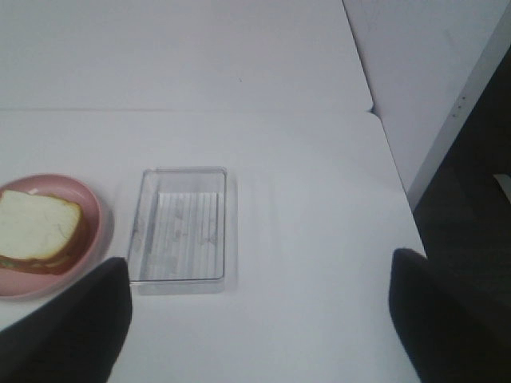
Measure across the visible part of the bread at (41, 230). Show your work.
Real size ~ 10.6 cm
Edges: (36, 272), (47, 196)
Apparent size = sqrt((47 - 36)**2 + (272 - 196)**2) = 77 px
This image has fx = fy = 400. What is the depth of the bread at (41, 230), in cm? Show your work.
Depth = focal length * real size / apparent size = 400 * 10.6 / 77 = 55.1 cm
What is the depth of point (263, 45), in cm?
92.3
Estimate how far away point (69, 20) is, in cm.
96.5
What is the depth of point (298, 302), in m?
0.55
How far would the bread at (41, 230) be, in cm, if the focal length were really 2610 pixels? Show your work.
Depth = focal length * real size / apparent size = 2610 * 10.6 / 77 = 359.3 cm
